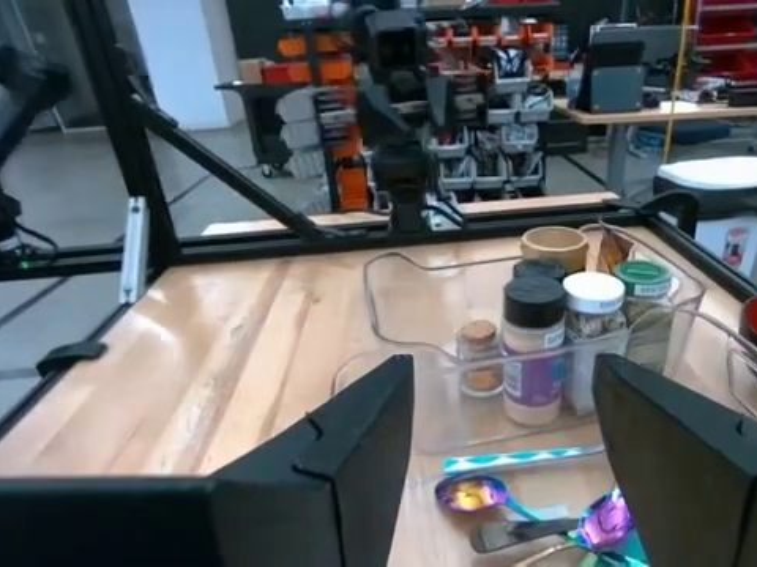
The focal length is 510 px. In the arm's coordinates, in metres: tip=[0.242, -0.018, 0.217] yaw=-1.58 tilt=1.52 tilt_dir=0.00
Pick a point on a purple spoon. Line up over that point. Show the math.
Purple spoon: pixel (475, 496)
Spot straight below the gripper: below the picture
Offset right in the picture ~ -0.008 m
Offset up in the picture ~ 0.157 m
Picture right, in the arm's axes = (cos(yaw), sin(yaw)) = (cos(-1.58), sin(-1.58)) = (-0.009, -1.000)
Picture up, in the arm's axes = (-sin(yaw), cos(yaw)) = (1.000, -0.009)
Move = offset right * picture right + offset up * picture up = -0.008 * (-0.009, -1.000) + 0.157 * (1.000, -0.009) = (0.157, 0.007) m
New position = tip + move = (0.242, -0.018) + (0.157, 0.007) = (0.399, -0.011) m
Length of the move = sqrt(0.157**2 + 0.007**2) = 0.157 m
Lined up already (within 0.02 m)? 0.157 >= 0.02, so no
